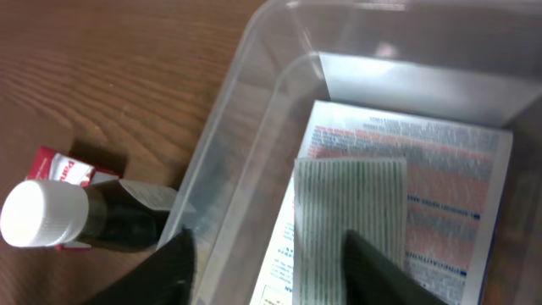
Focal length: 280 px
Q: Determine, in the wrist camera frame, whether the TCP must shift up or down to point straight at the container seen at [437, 59]. Answer in a sentence.
A: To point right at the container seen at [437, 59], the image-frame shift for the gripper is up.
Q: Along the approach direction, how far is the white cap seen at [46, 206] past the fingertips, in mm? Answer in a sentence.
A: To be level with the white cap seen at [46, 206], the gripper must still advance 22 millimeters.
Q: How far should you strafe to line up with the container seen at [437, 59], in mm? Answer in a sentence.
A: The horizontal offset in the image from the tool tip to the container seen at [437, 59] is 65 millimeters to the right.
Q: Should you shift left or right to be lined up with the bottle seen at [110, 214]? Answer in a sentence.
A: The lateral correction needed for the bottle seen at [110, 214] is to the left.
Q: Align with the white cap seen at [46, 206]: left or right? Answer in a sentence.
A: From the hand's current position, the white cap seen at [46, 206] is to the left.
Q: If we only count the gripper's forward direction, how far is the container seen at [437, 59] from the fingertips, in mm? Answer in a sentence.
A: In the pointing direction, the distance still to close between the jaws and the container seen at [437, 59] is 39 millimeters.
